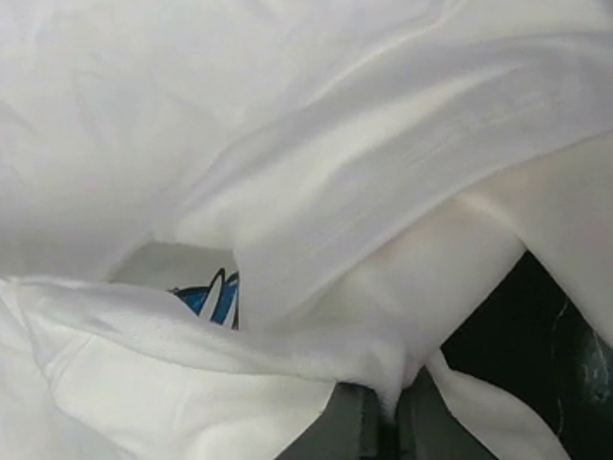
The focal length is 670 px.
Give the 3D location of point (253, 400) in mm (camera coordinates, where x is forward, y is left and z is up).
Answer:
(160, 12, -41)

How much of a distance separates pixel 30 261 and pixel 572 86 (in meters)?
0.215

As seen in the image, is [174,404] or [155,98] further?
[155,98]

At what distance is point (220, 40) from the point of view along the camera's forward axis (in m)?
0.265

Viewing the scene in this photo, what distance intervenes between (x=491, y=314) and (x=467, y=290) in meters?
0.086

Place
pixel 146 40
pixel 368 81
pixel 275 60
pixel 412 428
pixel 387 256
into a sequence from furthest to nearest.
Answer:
pixel 146 40, pixel 275 60, pixel 368 81, pixel 387 256, pixel 412 428

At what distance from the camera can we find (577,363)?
226 mm

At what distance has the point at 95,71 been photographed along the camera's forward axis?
283mm

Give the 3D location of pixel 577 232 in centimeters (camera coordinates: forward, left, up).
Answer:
(16.3, -6.8, 0.0)

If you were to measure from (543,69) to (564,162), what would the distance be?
26mm

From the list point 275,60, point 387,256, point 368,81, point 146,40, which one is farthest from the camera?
point 146,40

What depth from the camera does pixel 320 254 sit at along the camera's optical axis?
173 millimetres

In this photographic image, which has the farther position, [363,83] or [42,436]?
[42,436]

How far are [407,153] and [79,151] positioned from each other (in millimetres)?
157

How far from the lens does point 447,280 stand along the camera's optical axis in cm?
15.5

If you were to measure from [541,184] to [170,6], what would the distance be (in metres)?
0.170

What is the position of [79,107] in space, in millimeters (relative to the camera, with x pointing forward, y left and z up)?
(285, 88, 48)

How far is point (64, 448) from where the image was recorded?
0.271 meters

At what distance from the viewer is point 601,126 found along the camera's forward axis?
15.7 centimetres

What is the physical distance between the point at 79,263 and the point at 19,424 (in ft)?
0.231

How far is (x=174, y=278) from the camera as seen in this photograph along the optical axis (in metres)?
0.250

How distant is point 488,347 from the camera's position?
0.236 m

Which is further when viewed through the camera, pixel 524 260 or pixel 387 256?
pixel 524 260
